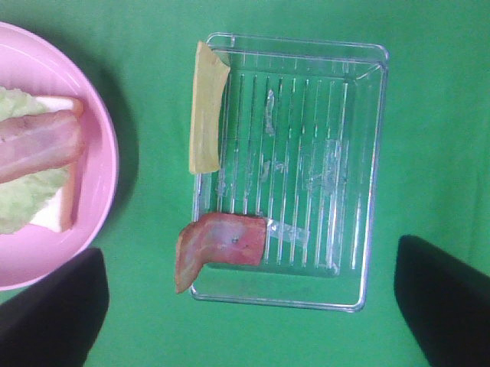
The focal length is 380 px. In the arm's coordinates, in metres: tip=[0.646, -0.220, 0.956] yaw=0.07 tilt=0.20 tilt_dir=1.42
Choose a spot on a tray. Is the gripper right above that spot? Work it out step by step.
Tray: pixel (302, 118)
Going straight down, the gripper lands at: (228, 163)
Gap right in the image ≈ 0.063 m
Gap up in the image ≈ 0.040 m
Image right, in the arm's axes = (cos(yaw), sin(yaw)) = (cos(0.07), sin(0.07)) = (0.998, 0.070)
Image up, in the arm's axes = (-sin(yaw), cos(yaw)) = (-0.070, 0.998)
Move = gap right × image right + gap up × image up = 0.063 × (0.998, 0.070) + 0.040 × (-0.070, 0.998) = (0.060, 0.044) m
Goal = tip + move = (0.646, -0.220) + (0.060, 0.044) = (0.706, -0.176) m
Length of the move = √(0.060² + 0.044²) = 0.074 m
Lined up (within 0.02 m)? 0.074 ≥ 0.02, so no
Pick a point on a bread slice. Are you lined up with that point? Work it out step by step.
Bread slice: pixel (55, 217)
Going straight down, the gripper lands at: (228, 163)
Gap right in the image ≈ -0.138 m
Gap up in the image ≈ -0.040 m
Image right, in the arm's axes = (cos(yaw), sin(yaw)) = (cos(0.07), sin(0.07)) = (0.998, 0.070)
Image up, in the arm's axes = (-sin(yaw), cos(yaw)) = (-0.070, 0.998)
Move = gap right × image right + gap up × image up = -0.138 × (0.998, 0.070) + (-0.040) × (-0.070, 0.998) = (-0.135, -0.050) m
Goal = tip + move = (0.646, -0.220) + (-0.135, -0.050) = (0.511, -0.270) m
Length of the move = √((-0.135)² + (-0.050)²) = 0.144 m
Lined up (within 0.02 m)? 0.144 ≥ 0.02, so no
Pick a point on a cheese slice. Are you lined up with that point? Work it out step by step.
Cheese slice: pixel (211, 72)
Going straight down, the gripper lands at: (228, 163)
Gap right in the image ≈ -0.013 m
Gap up in the image ≈ 0.073 m
Image right, in the arm's axes = (cos(yaw), sin(yaw)) = (cos(0.07), sin(0.07)) = (0.998, 0.070)
Image up, in the arm's axes = (-sin(yaw), cos(yaw)) = (-0.070, 0.998)
Move = gap right × image right + gap up × image up = -0.013 × (0.998, 0.070) + 0.073 × (-0.070, 0.998) = (-0.018, 0.072) m
Goal = tip + move = (0.646, -0.220) + (-0.018, 0.072) = (0.628, -0.148) m
Length of the move = √((-0.018)² + 0.072²) = 0.074 m
Lined up (within 0.02 m)? 0.074 ≥ 0.02, so no
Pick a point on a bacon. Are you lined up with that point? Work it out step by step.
Bacon: pixel (41, 141)
Going straight down, the gripper lands at: (228, 163)
Gap right in the image ≈ -0.144 m
Gap up in the image ≈ 0.020 m
Image right, in the arm's axes = (cos(yaw), sin(yaw)) = (cos(0.07), sin(0.07)) = (0.998, 0.070)
Image up, in the arm's axes = (-sin(yaw), cos(yaw)) = (-0.070, 0.998)
Move = gap right × image right + gap up × image up = -0.144 × (0.998, 0.070) + 0.020 × (-0.070, 0.998) = (-0.145, 0.010) m
Goal = tip + move = (0.646, -0.220) + (-0.145, 0.010) = (0.501, -0.210) m
Length of the move = √((-0.145)² + 0.010²) = 0.145 m
Lined up (within 0.02 m)? 0.145 ≥ 0.02, so no
